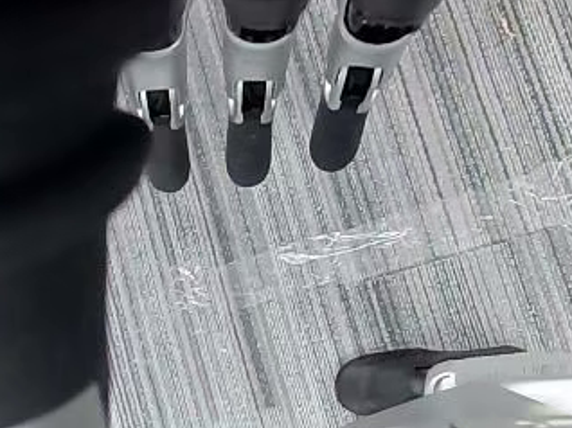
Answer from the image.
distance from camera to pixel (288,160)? 0.655 m from the camera.
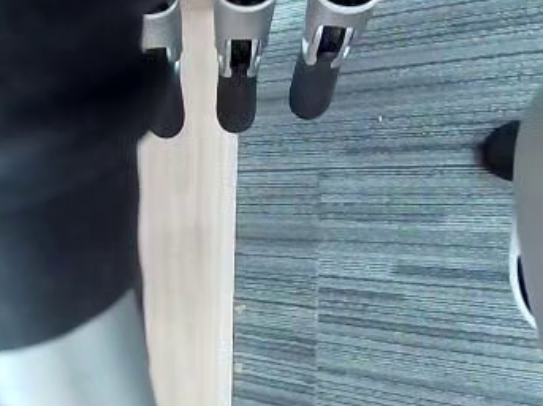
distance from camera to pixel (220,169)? 0.662 m from the camera.
